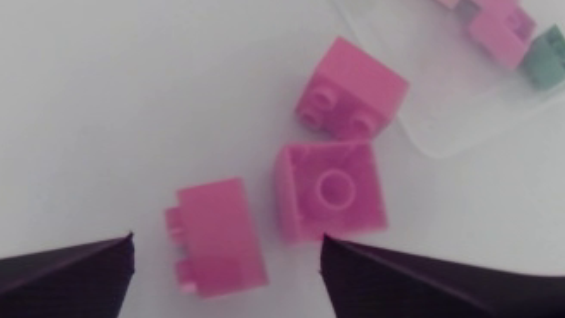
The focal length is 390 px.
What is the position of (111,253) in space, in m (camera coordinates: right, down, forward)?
(-0.042, 0.024, 0.090)

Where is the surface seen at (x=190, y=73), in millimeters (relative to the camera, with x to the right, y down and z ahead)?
(-37, -35, 152)

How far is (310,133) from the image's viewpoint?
153mm

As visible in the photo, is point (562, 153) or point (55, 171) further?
point (562, 153)

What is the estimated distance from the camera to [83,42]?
0.15m

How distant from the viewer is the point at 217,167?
141 millimetres

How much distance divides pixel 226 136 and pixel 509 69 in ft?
0.54

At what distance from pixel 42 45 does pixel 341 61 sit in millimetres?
126

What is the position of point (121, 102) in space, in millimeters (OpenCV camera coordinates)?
(-62, -22, 142)

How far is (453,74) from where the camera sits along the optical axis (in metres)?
0.18

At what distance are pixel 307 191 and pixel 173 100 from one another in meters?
0.06

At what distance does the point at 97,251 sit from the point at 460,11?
0.22 m

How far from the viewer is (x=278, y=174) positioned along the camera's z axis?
0.14 meters

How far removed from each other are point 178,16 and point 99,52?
3.8 centimetres

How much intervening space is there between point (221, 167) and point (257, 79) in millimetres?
40

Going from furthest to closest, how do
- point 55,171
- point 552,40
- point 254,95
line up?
point 552,40
point 254,95
point 55,171

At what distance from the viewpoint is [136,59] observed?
0.15 meters

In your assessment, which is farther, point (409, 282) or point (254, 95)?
point (254, 95)

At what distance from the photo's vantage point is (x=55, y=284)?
2.49 inches

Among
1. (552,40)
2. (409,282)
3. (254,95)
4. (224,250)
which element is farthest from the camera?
(552,40)

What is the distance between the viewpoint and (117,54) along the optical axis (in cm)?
14.8

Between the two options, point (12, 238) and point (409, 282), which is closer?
point (409, 282)

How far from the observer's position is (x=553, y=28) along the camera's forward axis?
0.18 m
